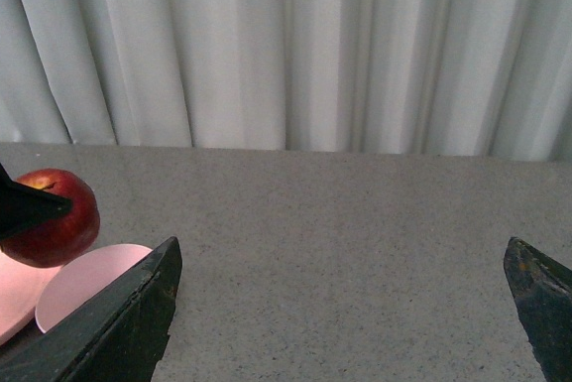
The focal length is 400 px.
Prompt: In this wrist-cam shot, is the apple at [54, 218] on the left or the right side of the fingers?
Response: That's left.

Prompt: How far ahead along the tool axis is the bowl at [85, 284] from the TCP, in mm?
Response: Still 218 millimetres.

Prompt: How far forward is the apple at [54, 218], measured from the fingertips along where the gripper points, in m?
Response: Estimated 0.141 metres.

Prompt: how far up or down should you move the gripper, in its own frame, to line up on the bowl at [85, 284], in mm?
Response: The up/down move of the end effector in its own frame that lines it up with the bowl at [85, 284] is 256 millimetres down.

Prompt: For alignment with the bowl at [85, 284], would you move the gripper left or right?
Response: Confirmed: left.

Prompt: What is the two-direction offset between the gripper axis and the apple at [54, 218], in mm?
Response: Shift 183 millimetres to the left and 105 millimetres down.

